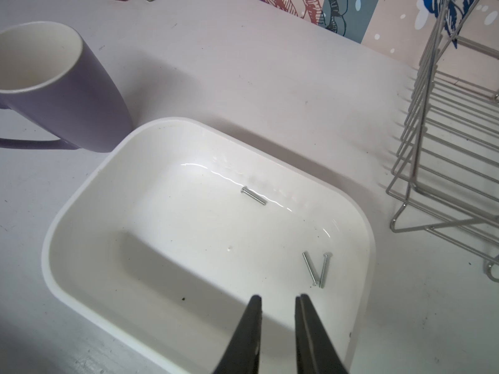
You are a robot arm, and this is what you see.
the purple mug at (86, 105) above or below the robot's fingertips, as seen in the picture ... above
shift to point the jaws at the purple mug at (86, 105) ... left 0.176 m, up 0.063 m
